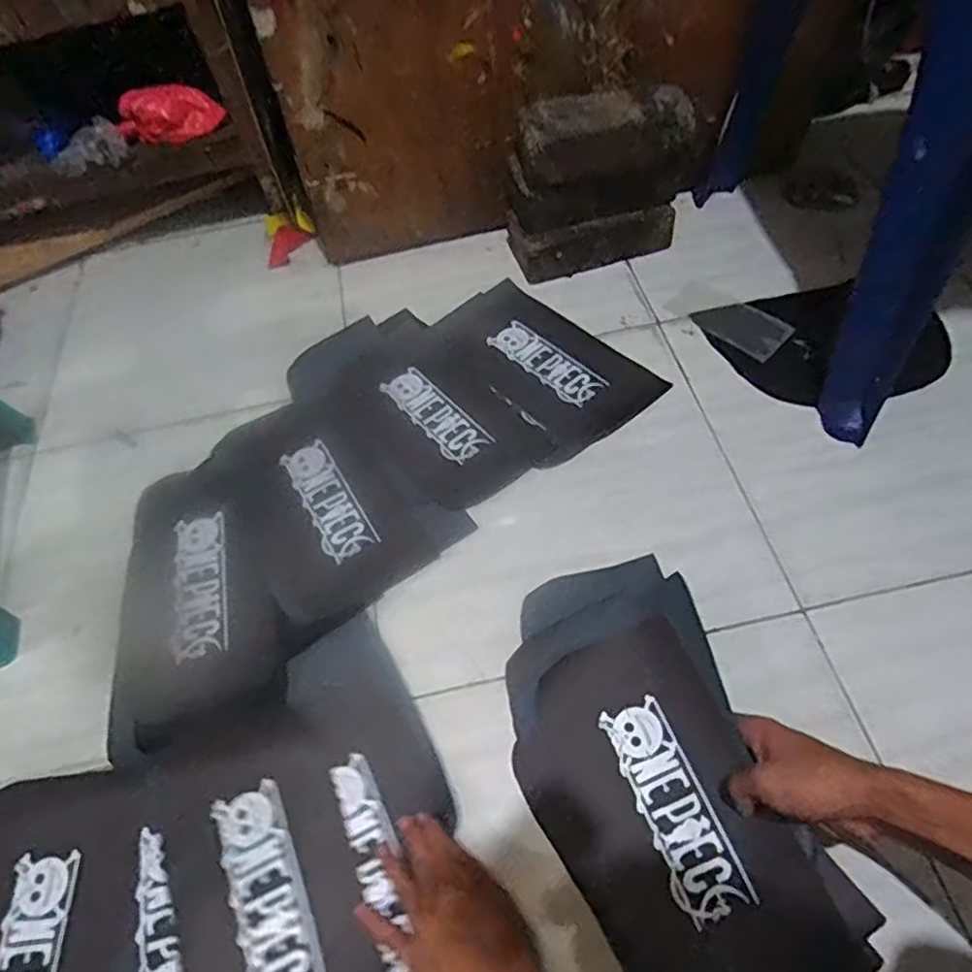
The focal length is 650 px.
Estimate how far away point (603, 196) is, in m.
0.799
